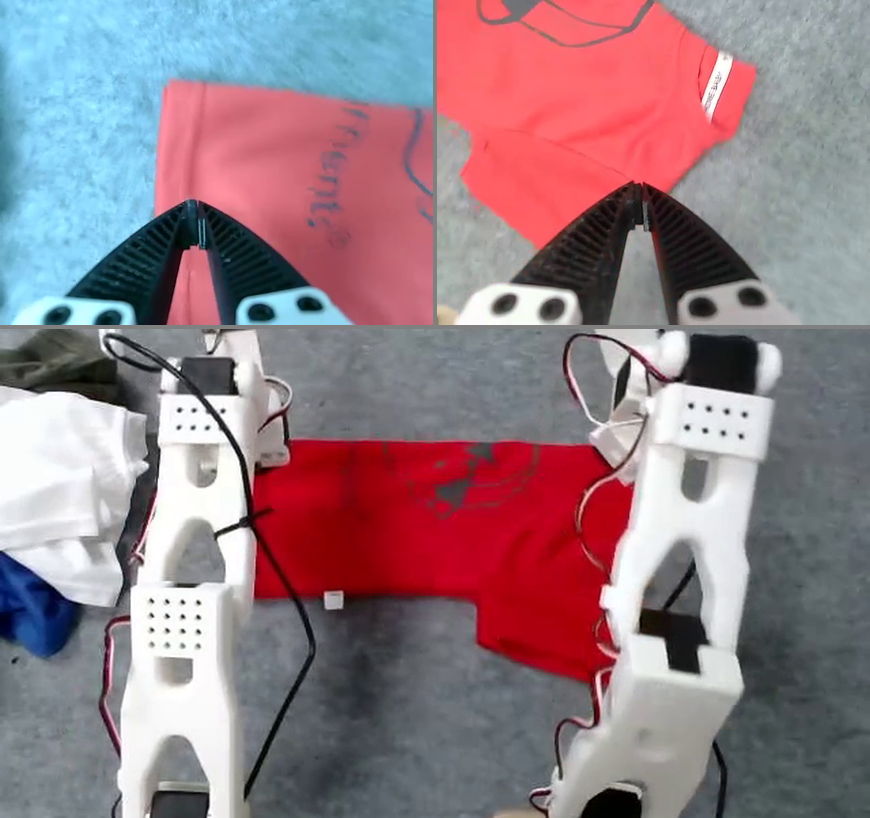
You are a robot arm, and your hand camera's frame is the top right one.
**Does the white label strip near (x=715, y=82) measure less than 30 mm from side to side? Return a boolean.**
true

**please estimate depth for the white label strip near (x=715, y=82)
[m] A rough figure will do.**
0.23 m

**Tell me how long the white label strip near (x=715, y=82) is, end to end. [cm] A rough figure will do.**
5 cm

